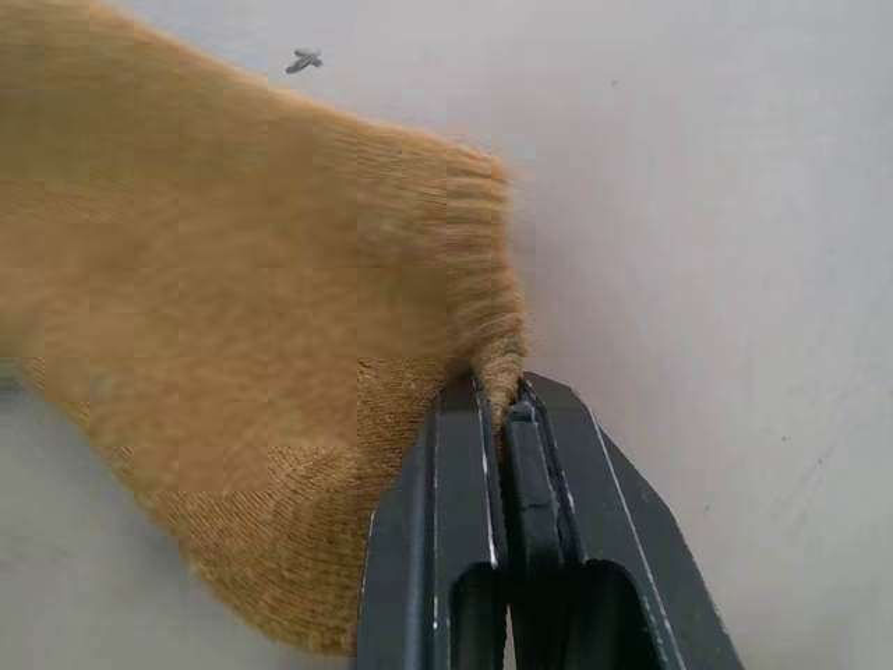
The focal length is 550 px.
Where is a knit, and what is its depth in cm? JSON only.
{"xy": [253, 272], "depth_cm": 10.5}
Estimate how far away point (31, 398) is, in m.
0.109
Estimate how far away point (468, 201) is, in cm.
9.4
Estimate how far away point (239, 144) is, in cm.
10.8
